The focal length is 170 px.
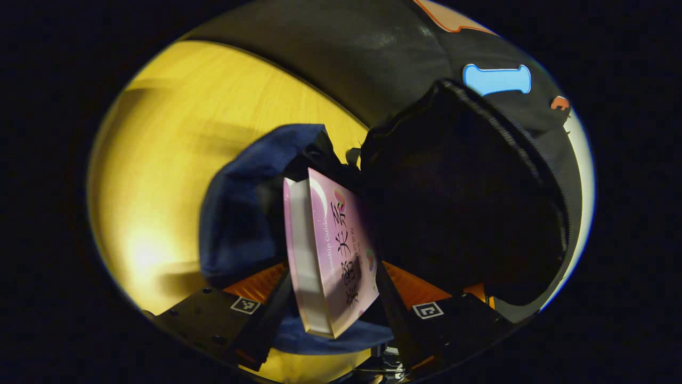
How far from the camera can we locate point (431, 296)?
2.93 inches

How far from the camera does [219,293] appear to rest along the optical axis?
6.4 cm

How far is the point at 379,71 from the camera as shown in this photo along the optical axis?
0.250 metres

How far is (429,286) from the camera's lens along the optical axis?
0.285ft

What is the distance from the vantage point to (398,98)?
339 millimetres

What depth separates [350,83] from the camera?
0.300 m

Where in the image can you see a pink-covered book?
(331, 250)

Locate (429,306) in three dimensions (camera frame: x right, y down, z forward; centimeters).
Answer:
(4.8, 6.7, 6.5)

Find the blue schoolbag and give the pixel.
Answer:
(234, 213)

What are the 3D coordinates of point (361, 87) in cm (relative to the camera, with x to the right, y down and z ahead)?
(4.6, -28.0, 31.3)

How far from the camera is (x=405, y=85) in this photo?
283 mm

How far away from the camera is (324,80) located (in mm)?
288
